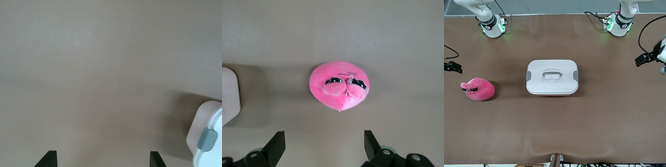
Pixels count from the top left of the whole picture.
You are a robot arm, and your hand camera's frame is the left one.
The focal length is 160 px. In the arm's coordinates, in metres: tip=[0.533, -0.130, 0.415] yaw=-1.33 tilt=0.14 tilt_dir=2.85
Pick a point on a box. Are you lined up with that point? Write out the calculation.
Box: at (220, 143)
Where the gripper would land: (118, 93)
Error right in the picture ≈ 0.283 m
Error up in the picture ≈ -0.117 m
Picture right, in the arm's axes = (cos(yaw), sin(yaw)) = (cos(-1.33), sin(-1.33)) = (0.238, -0.971)
Picture up, in the arm's axes = (-sin(yaw), cos(yaw)) = (0.971, 0.238)
Move = error right · picture right + error up · picture up = 0.283 · (0.238, -0.971) + (-0.117) · (0.971, 0.238) = (-0.046, -0.303) m
New position = tip + move = (0.533, -0.130) + (-0.046, -0.303) = (0.487, -0.433) m
Length of the move = √((-0.046)² + (-0.303)²) = 0.306 m
Lined up (within 0.02 m)? 0.306 ≥ 0.02, so no
